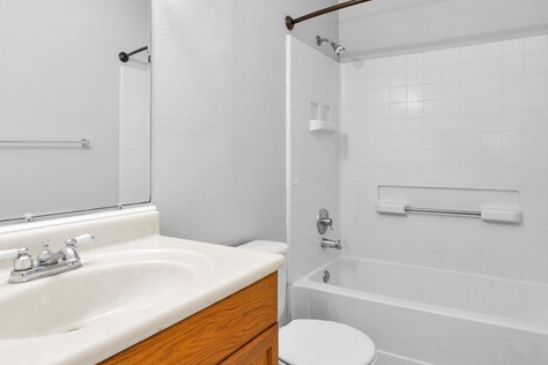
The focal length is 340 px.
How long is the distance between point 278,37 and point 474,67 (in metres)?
1.32

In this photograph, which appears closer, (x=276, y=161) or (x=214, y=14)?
(x=214, y=14)

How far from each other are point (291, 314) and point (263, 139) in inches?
40.6

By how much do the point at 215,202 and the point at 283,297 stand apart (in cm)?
59

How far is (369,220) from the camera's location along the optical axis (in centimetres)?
251

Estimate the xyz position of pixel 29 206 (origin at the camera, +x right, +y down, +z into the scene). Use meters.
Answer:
(-0.66, 0.06, 0.99)

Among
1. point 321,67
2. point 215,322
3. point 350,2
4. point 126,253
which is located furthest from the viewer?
point 321,67

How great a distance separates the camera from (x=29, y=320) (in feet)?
2.57

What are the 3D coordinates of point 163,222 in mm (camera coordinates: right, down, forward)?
(-414, 150, 1344)

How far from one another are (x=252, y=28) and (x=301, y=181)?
93cm

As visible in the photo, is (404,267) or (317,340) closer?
(317,340)

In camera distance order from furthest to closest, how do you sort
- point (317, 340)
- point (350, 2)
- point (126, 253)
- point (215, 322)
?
point (350, 2)
point (317, 340)
point (126, 253)
point (215, 322)

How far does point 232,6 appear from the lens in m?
1.59

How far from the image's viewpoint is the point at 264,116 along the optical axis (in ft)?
5.97

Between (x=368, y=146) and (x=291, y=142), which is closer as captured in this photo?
(x=291, y=142)

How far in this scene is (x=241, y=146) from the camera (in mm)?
1673

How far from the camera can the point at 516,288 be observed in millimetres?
1973

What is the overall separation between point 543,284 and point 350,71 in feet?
6.32

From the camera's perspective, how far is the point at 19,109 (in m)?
0.96

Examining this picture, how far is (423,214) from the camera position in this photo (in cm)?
230

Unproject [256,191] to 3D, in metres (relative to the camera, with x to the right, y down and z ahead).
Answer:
(-0.09, 0.04, 1.79)

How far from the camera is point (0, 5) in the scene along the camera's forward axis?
925mm

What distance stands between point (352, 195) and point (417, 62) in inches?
42.7
